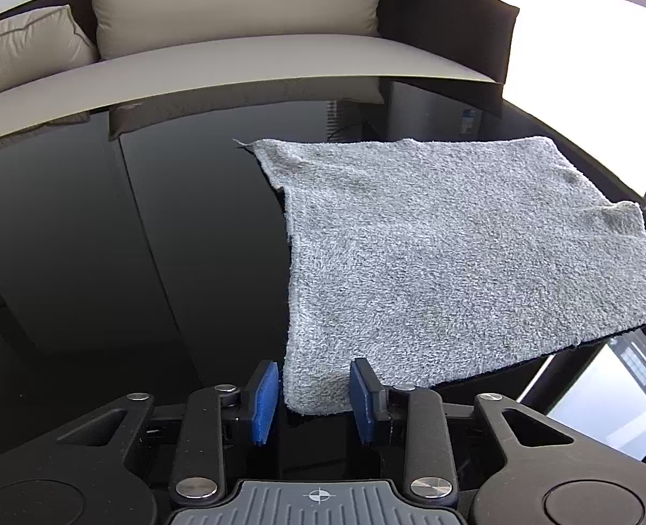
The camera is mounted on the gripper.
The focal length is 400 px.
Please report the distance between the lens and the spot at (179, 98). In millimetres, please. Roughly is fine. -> The distance between the camera and the spot at (179, 98) comes out to 497 mm.
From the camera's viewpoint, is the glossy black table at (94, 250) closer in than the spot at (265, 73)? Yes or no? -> yes
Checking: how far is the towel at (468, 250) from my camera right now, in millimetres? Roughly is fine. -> The towel at (468, 250) has a depth from the camera of 245 mm.
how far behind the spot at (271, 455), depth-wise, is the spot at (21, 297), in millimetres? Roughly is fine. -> Behind the spot at (271, 455), at a greater camera distance, sits the spot at (21, 297), by 66 mm.
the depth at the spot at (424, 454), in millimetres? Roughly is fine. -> The z-distance from the camera to the spot at (424, 454) is 70 mm.
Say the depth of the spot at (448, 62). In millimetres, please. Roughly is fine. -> The distance from the camera to the spot at (448, 62) is 906 mm.
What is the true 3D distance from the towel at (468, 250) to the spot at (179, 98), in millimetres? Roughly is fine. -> Measured point to point, the towel at (468, 250) and the spot at (179, 98) are 444 mm apart.
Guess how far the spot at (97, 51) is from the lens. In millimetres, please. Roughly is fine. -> Relative to the camera, the spot at (97, 51) sits at a depth of 1071 mm.
